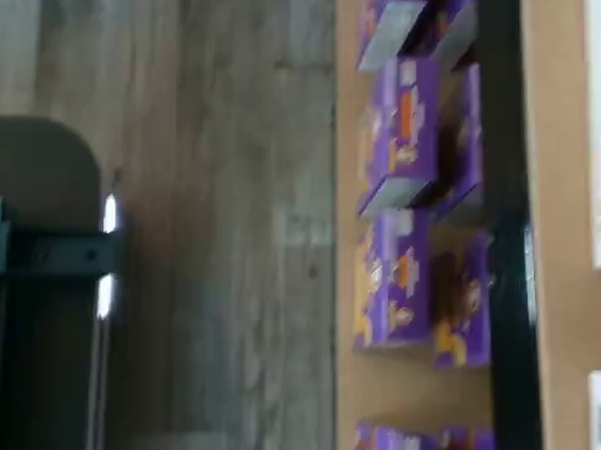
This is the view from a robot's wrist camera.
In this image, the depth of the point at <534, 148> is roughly 33 cm.
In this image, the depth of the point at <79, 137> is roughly 71 cm.
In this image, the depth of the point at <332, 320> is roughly 103 cm.
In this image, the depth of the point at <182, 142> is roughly 107 cm.
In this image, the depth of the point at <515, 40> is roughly 36 cm.
